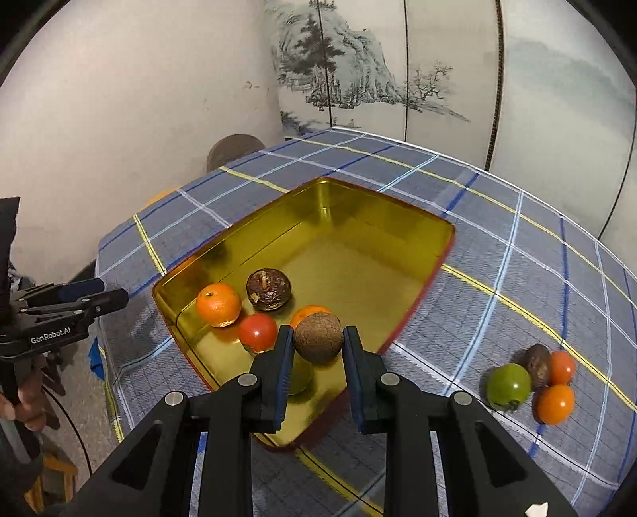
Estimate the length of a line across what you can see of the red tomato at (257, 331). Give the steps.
Actual span ≈ 3.0 cm
Edge pixels: (253, 351), (262, 313)
Apparent span = √((262 − 253)² + (351 − 313)²) = 39 px
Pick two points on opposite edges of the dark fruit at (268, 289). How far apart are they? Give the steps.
Actual span ≈ 3.9 cm
Edge pixels: (246, 289), (291, 289)
Apparent span = 291 − 246 = 45 px
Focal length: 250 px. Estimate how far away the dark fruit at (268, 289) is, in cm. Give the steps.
Depth = focal length × actual span ÷ apparent span = 250 × 3.9 ÷ 45 = 21.7 cm
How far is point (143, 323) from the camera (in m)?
0.212
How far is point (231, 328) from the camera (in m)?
0.204
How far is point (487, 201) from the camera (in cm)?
32.3
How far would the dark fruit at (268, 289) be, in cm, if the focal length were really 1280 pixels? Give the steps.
Depth = focal length × actual span ÷ apparent span = 1280 × 3.9 ÷ 45 = 110.9 cm
